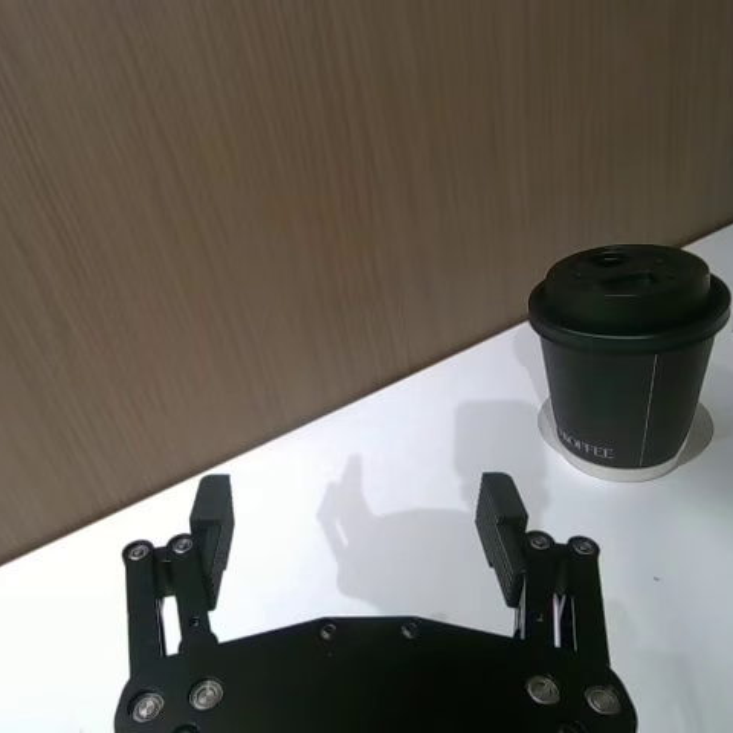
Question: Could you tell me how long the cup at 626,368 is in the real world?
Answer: My estimate is 4.6 in.

